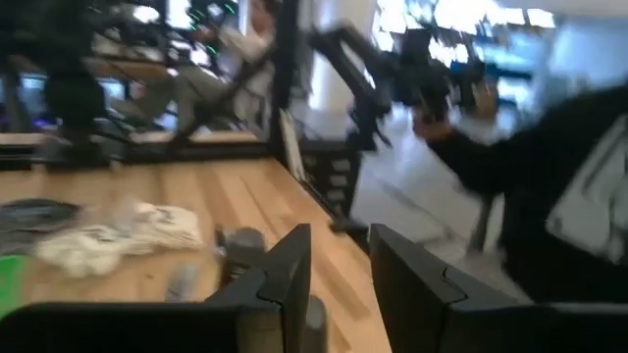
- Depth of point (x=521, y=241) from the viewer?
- Its depth is about 68.4 cm.
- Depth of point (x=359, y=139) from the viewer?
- Its depth is about 81.4 cm.
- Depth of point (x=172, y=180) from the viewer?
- Its depth is about 54.8 cm.
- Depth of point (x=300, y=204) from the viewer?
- Its depth is about 53.9 cm.
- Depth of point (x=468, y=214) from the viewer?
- Its depth is about 241.1 cm.
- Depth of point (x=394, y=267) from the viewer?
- Its depth is about 8.1 cm.
